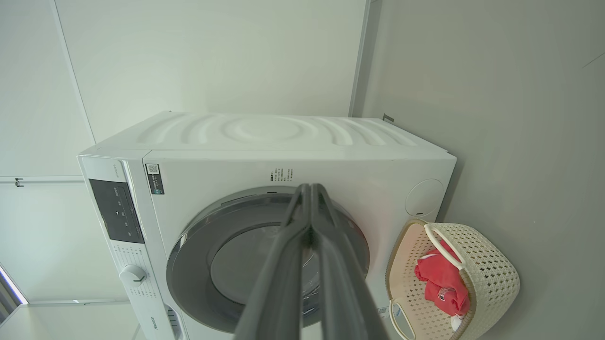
Please report the distance between the lens and the basket at column 491, row 283. -> 13.7 inches
Please determine how far apart the basket at column 491, row 283 and the point at column 286, row 62 are. -> 34.4 inches
The point at column 391, row 276 or the point at column 286, row 62, which one's closer? -> the point at column 391, row 276
What margin of depth does the point at column 100, row 316 have over the point at column 145, row 182? -> 27.8 inches
In this picture, how far from the camera is the point at column 164, row 59? -> 31.6 inches
